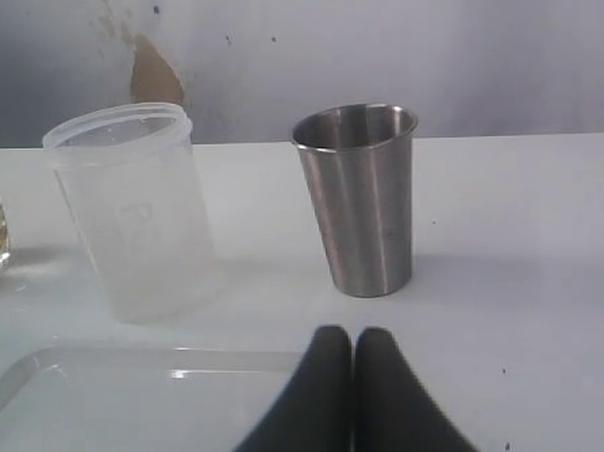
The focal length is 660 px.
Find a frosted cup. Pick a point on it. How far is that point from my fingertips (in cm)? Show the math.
Where the fingertips would meet: pixel (351, 404), depth ≈ 12.0 cm
Frosted cup: pixel (123, 165), depth ≈ 44.6 cm
Ahead = object depth - fingertip depth = 44.6 - 12.0 = 32.6 cm
Right of the fingertips ≈ -14.8 cm
Down from the fingertips ≈ -6.9 cm
Total distance = sqrt(ahead^2 + right^2 + down^2) = sqrt(32.6^2 + (-14.8)^2 + (-6.9)^2) = 36.5 cm
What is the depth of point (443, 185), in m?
0.657
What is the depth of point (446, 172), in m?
0.687
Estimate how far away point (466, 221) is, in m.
0.583
